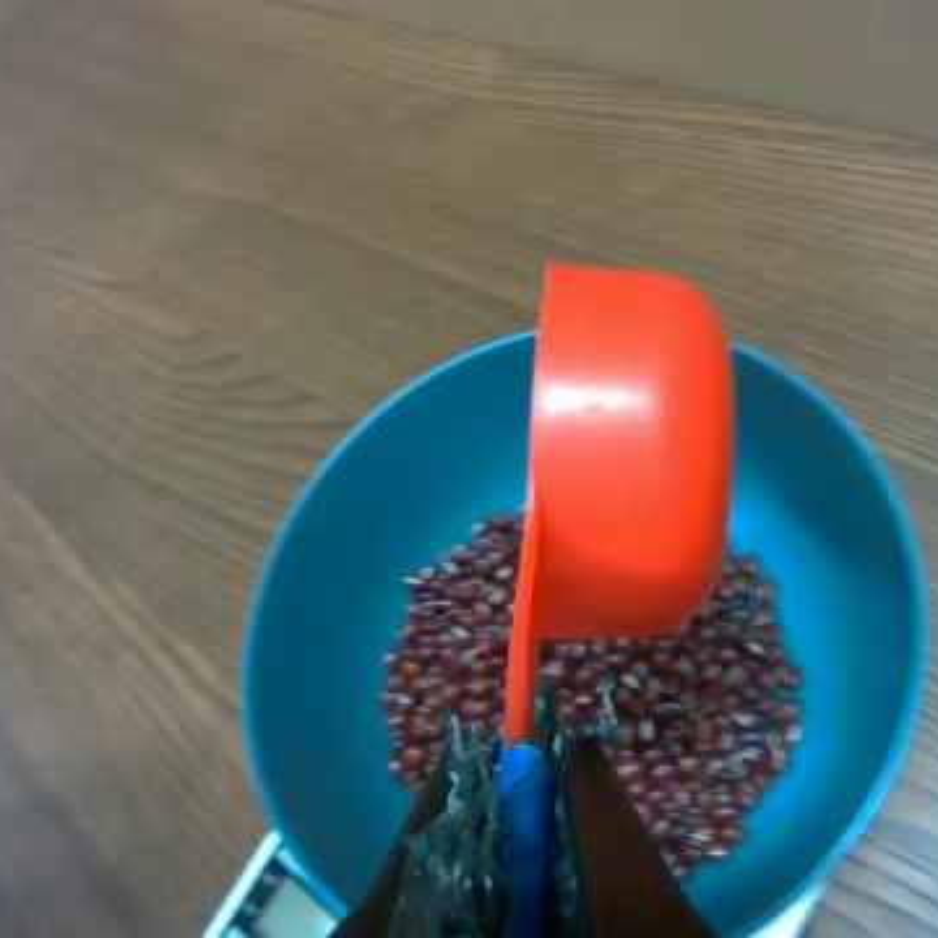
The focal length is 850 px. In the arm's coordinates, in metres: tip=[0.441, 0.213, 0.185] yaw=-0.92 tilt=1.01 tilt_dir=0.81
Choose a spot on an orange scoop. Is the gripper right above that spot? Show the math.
Orange scoop: at (592, 569)
Where the gripper would land: (698, 915)
Gap right in the image ≈ 0.004 m
Gap up in the image ≈ 0.028 m
Image right, in the arm's axes = (cos(yaw), sin(yaw)) = (cos(-0.92), sin(-0.92)) = (0.606, -0.796)
Image up, in the arm's axes = (-sin(yaw), cos(yaw)) = (0.796, 0.606)
Move = gap right × image right + gap up × image up = 0.004 × (0.606, -0.796) + 0.028 × (0.796, 0.606) = (0.025, 0.014) m
New position = tip + move = (0.441, 0.213) + (0.025, 0.014) = (0.466, 0.227) m
Distance to move = √(0.025² + 0.014²) = 0.029 m
Lined up (within 0.02 m)? 0.029 ≥ 0.02, so no
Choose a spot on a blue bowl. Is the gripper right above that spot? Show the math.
Blue bowl: at (426, 470)
Where the gripper would land: (698, 915)
Gap right in the image ≈ -0.069 m
Gap up in the image ≈ 0.119 m
Image right, in the arm's axes = (cos(yaw), sin(yaw)) = (cos(-0.92), sin(-0.92)) = (0.606, -0.796)
Image up, in the arm's axes = (-sin(yaw), cos(yaw)) = (0.796, 0.606)
Move = gap right × image right + gap up × image up = -0.069 × (0.606, -0.796) + 0.119 × (0.796, 0.606) = (0.053, 0.127) m
New position = tip + move = (0.441, 0.213) + (0.053, 0.127) = (0.494, 0.340) m
Distance to move = √(0.053² + 0.127²) = 0.138 m
Lined up (within 0.02 m)? 0.138 ≥ 0.02, so no
